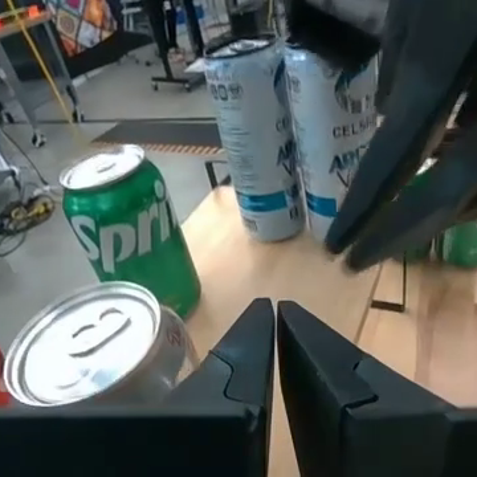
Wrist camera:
Looking at the silver can at column 245, row 66, how wide is it? Give it in cm. Digits only. Answer: 5.1
what is distance of the silver can at column 245, row 66 to the camera
Give it in cm. Digits only. Answer: 28.1
What would a ruler say the silver can at column 245, row 66 is, lengthwise? Give it in cm. Digits only. Answer: 15.5
